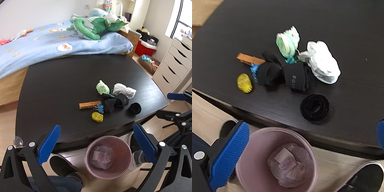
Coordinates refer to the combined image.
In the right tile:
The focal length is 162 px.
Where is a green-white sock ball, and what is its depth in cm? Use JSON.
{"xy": [288, 40], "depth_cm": 24.5}
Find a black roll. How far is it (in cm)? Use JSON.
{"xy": [315, 108], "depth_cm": 20.6}
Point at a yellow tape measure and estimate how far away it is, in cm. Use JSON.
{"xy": [244, 83], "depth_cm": 23.4}
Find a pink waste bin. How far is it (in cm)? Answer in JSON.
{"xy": [277, 167], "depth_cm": 47.9}
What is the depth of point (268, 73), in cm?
22.3
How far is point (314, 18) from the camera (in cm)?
31.0
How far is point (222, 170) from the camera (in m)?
0.065
